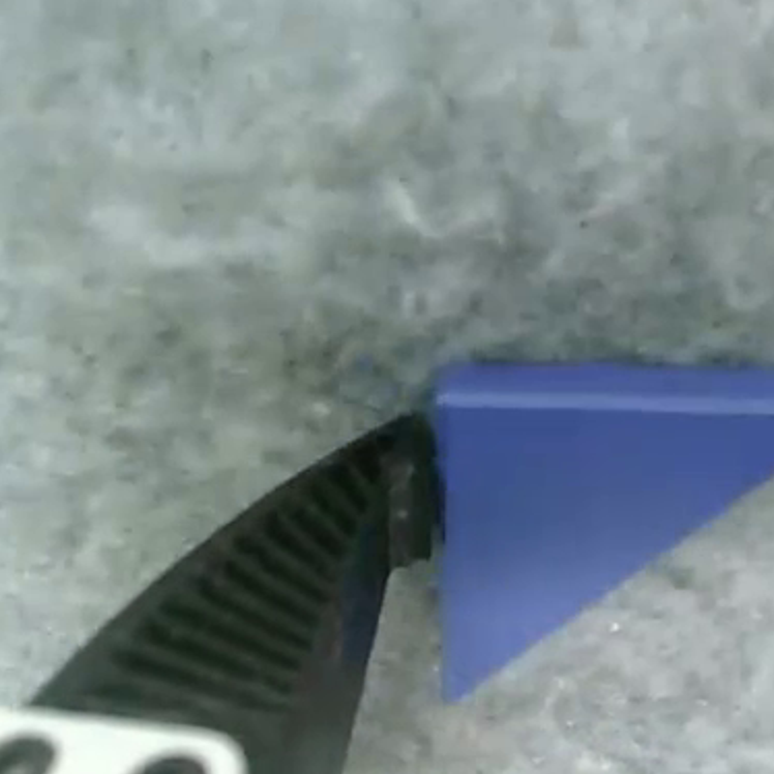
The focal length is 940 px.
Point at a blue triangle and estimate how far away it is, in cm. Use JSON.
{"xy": [590, 466], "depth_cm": 12.3}
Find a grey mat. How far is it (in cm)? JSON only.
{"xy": [437, 44], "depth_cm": 11.2}
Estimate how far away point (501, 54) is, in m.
0.11
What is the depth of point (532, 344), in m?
0.13
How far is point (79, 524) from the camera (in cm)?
14.7
